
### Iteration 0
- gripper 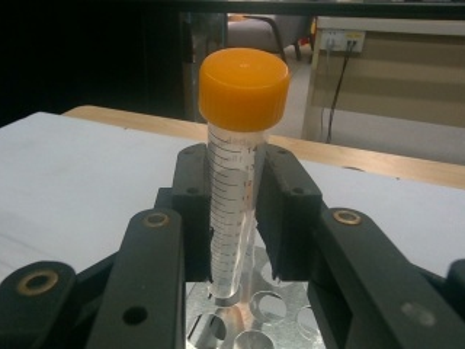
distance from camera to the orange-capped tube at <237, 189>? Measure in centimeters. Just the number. 8.6

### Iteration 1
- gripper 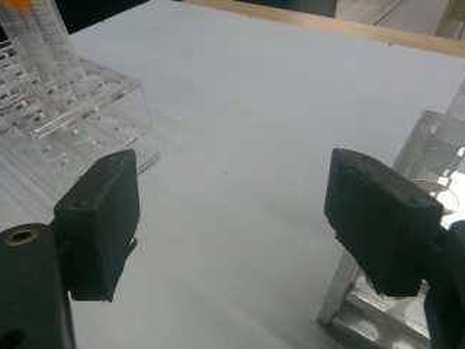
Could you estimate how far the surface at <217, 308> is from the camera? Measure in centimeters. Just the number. 17.3

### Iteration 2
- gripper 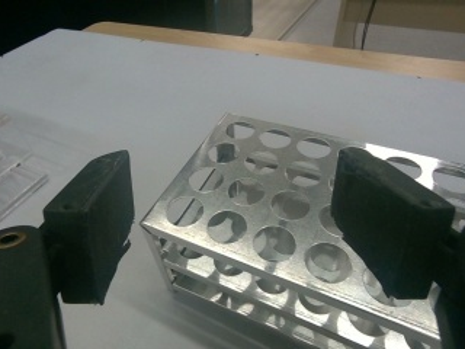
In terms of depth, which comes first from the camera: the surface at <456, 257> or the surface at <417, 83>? surface at <456, 257>
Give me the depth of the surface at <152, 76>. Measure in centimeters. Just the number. 41.6
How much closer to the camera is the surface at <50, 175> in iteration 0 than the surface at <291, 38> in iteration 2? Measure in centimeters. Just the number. 180.8

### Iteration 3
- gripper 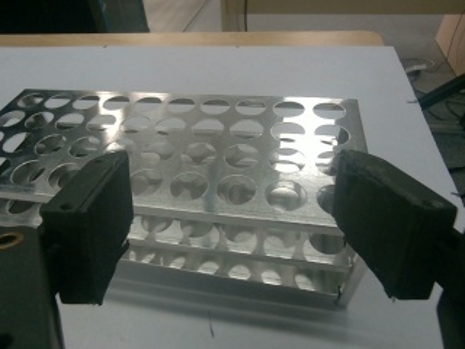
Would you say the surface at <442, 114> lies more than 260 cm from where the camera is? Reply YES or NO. NO
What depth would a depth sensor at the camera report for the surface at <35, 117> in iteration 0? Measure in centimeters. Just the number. 55.1
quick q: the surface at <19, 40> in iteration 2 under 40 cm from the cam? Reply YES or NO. NO
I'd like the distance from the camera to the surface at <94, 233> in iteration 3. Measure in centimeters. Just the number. 7.0
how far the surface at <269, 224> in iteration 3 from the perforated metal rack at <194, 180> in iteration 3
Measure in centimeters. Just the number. 4.4
